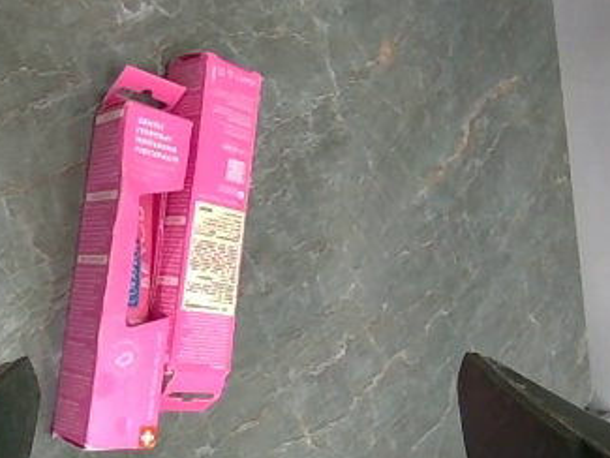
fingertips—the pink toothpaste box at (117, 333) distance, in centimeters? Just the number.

19.3

